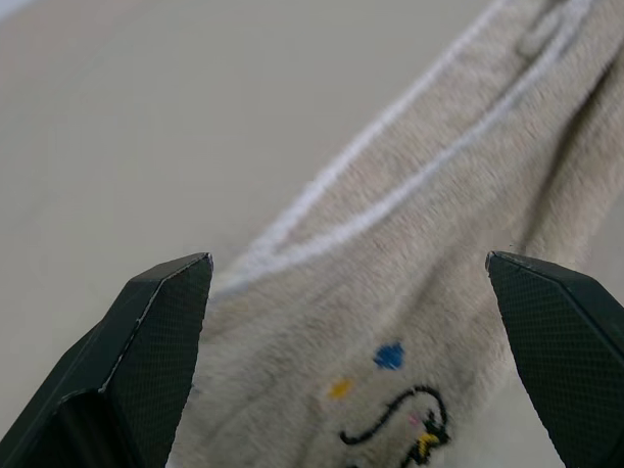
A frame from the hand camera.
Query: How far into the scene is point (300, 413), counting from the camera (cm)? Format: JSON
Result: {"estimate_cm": 13}
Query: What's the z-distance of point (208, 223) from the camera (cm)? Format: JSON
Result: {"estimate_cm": 18}
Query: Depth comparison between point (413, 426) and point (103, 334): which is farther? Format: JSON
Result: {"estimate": "point (413, 426)"}
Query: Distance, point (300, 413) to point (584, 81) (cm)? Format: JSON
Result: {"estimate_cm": 17}
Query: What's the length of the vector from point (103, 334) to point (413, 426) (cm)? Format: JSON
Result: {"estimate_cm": 9}
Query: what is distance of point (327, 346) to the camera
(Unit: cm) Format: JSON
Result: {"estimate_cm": 13}
